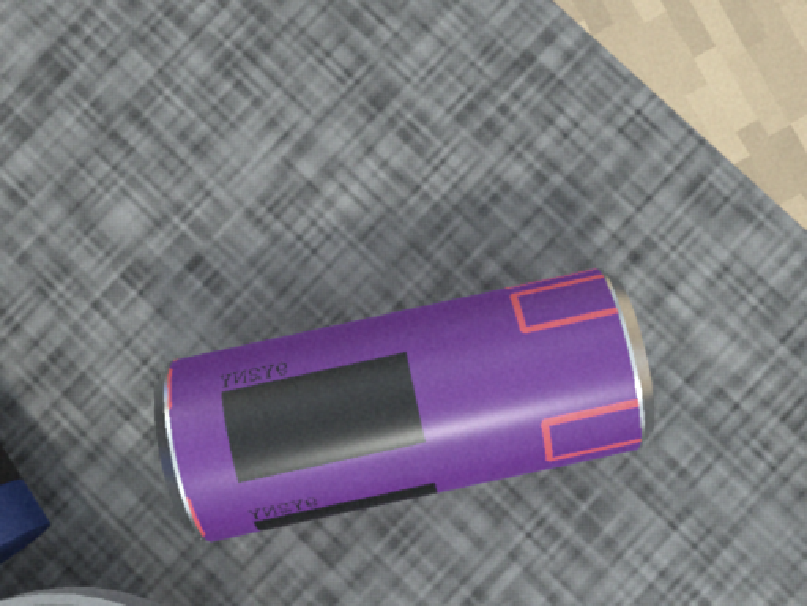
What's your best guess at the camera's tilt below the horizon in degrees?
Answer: 85 degrees
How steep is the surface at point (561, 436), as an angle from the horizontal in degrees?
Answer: 42 degrees
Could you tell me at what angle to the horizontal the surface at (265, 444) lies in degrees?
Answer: 6 degrees
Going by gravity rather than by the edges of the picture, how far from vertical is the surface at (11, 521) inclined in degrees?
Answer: 28 degrees
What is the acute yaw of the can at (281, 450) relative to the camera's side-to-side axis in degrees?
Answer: 12 degrees
